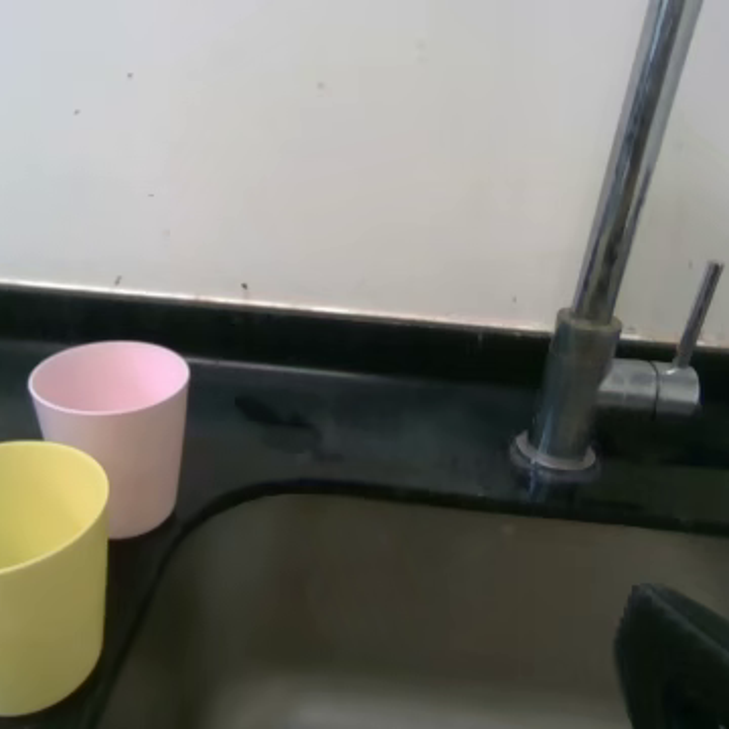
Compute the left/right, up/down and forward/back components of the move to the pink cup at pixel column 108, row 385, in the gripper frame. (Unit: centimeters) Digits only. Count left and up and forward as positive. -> (+10.8, -10.2, +24.3)
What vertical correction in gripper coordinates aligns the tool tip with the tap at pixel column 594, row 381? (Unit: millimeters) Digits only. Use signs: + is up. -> -112
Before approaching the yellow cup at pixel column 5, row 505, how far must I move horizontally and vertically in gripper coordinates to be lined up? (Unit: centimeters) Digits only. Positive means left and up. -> (+12.7, -10.6)
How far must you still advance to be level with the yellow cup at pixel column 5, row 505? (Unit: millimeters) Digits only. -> 148
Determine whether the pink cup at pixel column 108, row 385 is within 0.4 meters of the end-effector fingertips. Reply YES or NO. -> YES
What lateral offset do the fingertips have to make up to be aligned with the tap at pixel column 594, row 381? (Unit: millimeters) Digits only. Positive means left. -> -168
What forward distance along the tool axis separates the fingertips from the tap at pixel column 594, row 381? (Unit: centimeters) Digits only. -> 27.0
